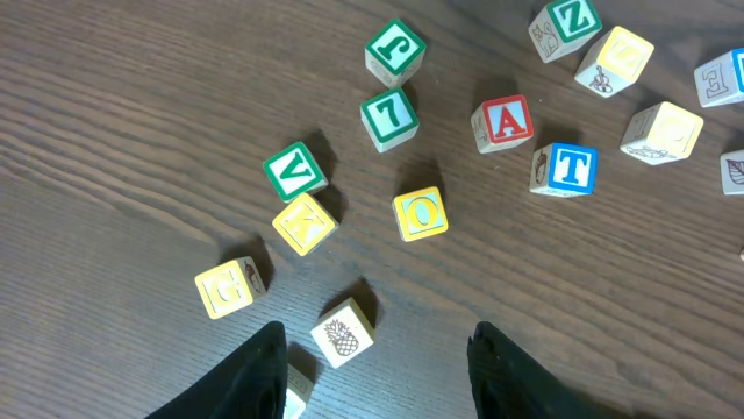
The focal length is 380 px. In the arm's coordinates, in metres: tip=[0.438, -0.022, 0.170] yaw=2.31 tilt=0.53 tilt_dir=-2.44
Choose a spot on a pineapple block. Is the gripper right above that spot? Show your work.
Pineapple block: at (342, 332)
Going straight down, the gripper lands at: (366, 276)
Error right in the picture ≈ -0.015 m
Error up in the picture ≈ -0.033 m
Picture right, in the arm's axes = (cos(yaw), sin(yaw)) = (cos(2.31), sin(2.31)) = (-0.674, 0.739)
Picture up, in the arm's axes = (-sin(yaw), cos(yaw)) = (-0.739, -0.674)
Move = error right · picture right + error up · picture up = -0.015 · (-0.674, 0.739) + (-0.033) · (-0.739, -0.674) = (0.034, 0.011) m
Target = tip + move = (0.438, -0.022) + (0.034, 0.011) = (0.472, -0.011) m
Distance to move = √(0.034² + 0.011²) = 0.036 m
Lined up (within 0.02 m)? 0.036 ≥ 0.02, so no
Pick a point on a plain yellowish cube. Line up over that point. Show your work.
Plain yellowish cube: at (230, 286)
Going straight down, the gripper lands at: (366, 276)
Error right in the picture ≈ -0.086 m
Error up in the picture ≈ -0.005 m
Picture right, in the arm's axes = (cos(yaw), sin(yaw)) = (cos(2.31), sin(2.31)) = (-0.674, 0.739)
Picture up, in the arm's axes = (-sin(yaw), cos(yaw)) = (-0.739, -0.674)
Move = error right · picture right + error up · picture up = -0.086 · (-0.674, 0.739) + (-0.005) · (-0.739, -0.674) = (0.062, -0.060) m
Target = tip + move = (0.438, -0.022) + (0.062, -0.060) = (0.500, -0.082) m
Distance to move = √(0.062² + (-0.060)²) = 0.086 m
Lined up before the move (within 0.02 m)? 0.086 ≥ 0.02, so no
